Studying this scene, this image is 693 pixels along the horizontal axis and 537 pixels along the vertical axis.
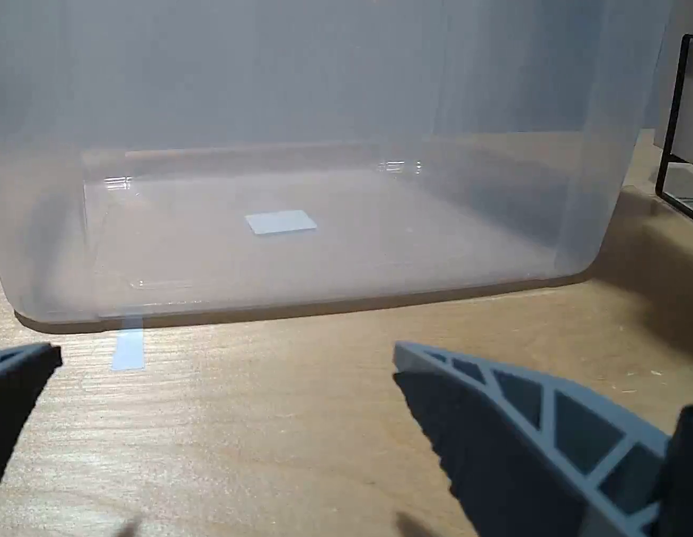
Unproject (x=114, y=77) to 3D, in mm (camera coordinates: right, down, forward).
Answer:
(-88, -74, 181)

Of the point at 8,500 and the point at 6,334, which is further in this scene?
the point at 6,334

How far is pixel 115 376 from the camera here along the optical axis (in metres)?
0.213

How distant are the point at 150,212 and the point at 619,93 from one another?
0.238 metres

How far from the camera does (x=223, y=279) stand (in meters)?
0.249

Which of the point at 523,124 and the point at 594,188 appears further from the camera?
the point at 594,188

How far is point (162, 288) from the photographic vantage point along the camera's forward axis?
0.242 m

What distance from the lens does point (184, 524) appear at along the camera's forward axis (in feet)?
0.518

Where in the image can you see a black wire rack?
(683, 134)

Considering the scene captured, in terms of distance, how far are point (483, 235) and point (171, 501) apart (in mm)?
198

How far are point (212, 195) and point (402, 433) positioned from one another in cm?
12.4

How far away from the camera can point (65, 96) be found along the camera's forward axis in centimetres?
17.9

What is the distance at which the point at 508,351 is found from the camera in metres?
0.255

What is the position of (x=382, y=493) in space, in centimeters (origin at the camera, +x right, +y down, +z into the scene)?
(1.3, 7.5, 17.8)

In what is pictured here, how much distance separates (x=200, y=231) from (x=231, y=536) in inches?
5.03

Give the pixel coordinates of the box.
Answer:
(299,34)

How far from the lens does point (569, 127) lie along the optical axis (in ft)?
0.867

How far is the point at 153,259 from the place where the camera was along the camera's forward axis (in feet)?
0.761

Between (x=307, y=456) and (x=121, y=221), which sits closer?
(x=307, y=456)
